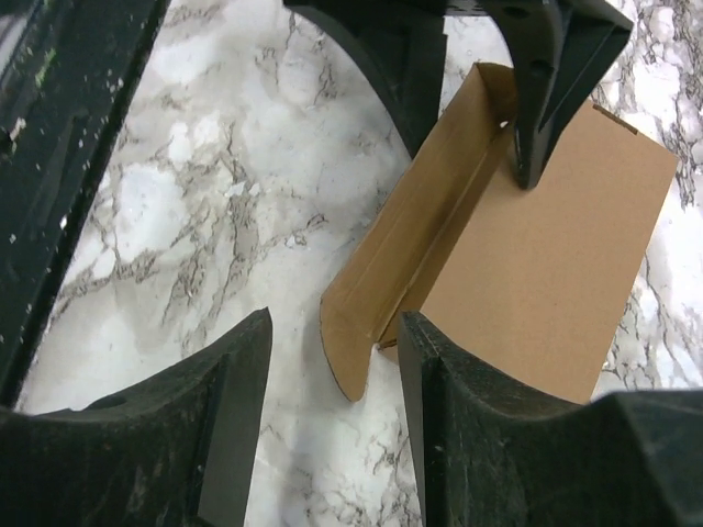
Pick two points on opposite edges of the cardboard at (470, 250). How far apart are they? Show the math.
Actual size: about 13.2 cm
Opposite edges: (379, 214), (621, 311)
Apparent size = sqrt((621 - 379)^2 + (311 - 214)^2) = 261 px
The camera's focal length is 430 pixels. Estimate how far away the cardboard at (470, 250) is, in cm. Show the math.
Depth = focal length * actual size / apparent size = 430 * 13.2 / 261 = 21.7 cm
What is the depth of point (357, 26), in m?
0.189
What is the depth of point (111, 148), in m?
0.249
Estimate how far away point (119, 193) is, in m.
0.241
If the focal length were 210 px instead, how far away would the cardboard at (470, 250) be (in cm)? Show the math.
Depth = focal length * actual size / apparent size = 210 * 13.2 / 261 = 10.6 cm
